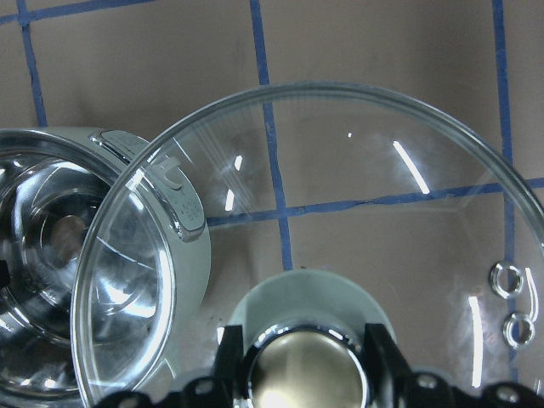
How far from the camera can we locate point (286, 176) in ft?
1.369

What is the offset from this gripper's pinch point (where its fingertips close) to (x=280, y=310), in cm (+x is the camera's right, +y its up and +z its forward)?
(-0.9, 1.7, -0.9)

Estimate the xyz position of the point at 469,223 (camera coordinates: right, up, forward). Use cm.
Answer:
(20.5, -2.0, 41.3)

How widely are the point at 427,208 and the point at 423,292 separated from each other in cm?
9.2

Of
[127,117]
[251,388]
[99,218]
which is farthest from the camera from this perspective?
[127,117]

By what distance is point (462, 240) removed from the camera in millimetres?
416

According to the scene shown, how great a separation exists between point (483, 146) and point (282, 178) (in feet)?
0.791

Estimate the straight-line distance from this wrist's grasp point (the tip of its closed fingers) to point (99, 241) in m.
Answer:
0.127

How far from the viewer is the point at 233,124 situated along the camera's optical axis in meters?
0.405

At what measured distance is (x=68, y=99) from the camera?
419 mm

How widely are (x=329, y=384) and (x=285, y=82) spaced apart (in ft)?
1.082

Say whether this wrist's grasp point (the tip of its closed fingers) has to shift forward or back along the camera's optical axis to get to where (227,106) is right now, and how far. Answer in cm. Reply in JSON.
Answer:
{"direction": "forward", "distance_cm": 4.5}

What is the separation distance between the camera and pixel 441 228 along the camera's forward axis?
1.362 ft

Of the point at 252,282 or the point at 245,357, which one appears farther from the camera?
the point at 252,282

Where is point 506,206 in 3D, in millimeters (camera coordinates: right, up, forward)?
(241, -2, 409)

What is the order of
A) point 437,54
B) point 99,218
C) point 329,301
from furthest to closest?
point 437,54
point 99,218
point 329,301

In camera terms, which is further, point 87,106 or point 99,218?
point 87,106

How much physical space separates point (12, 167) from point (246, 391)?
0.318m

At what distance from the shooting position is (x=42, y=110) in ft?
1.385

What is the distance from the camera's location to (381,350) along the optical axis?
0.133 metres

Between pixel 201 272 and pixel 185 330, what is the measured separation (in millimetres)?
121

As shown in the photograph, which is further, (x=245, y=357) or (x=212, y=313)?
(x=212, y=313)

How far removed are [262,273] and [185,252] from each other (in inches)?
5.07

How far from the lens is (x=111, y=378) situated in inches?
11.80

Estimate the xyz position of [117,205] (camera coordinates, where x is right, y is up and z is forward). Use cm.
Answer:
(-8.7, -0.1, 21.9)

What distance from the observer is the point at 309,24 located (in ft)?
1.298

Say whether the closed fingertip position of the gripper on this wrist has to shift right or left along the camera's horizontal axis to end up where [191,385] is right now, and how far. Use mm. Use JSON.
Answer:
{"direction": "left", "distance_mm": 35}
